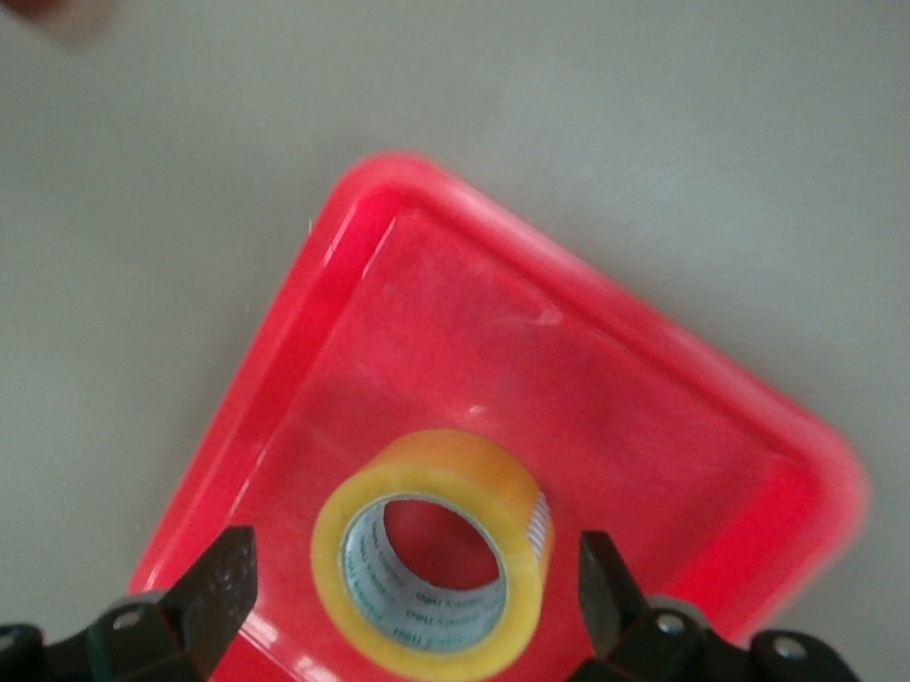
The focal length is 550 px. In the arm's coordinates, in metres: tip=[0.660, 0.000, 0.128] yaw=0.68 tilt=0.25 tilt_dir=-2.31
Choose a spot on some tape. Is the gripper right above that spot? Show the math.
Tape: at (424, 631)
Going straight down, the gripper lands at: (494, 424)
Offset right in the image ≈ -0.029 m
Offset up in the image ≈ -0.098 m
Image right, in the arm's axes = (cos(yaw), sin(yaw)) = (cos(0.68), sin(0.68)) = (0.778, 0.629)
Image up, in the arm's axes = (-sin(yaw), cos(yaw)) = (-0.629, 0.778)
Move = offset right × image right + offset up × image up = -0.029 × (0.778, 0.629) + (-0.098) × (-0.629, 0.778) = (0.039, -0.094) m
Target = tip + move = (0.660, 0.000) + (0.039, -0.094) = (0.699, -0.094) m
Distance to move = √(0.039² + (-0.094)²) = 0.102 m
Lined up (within 0.02 m)? 0.102 ≥ 0.02, so no
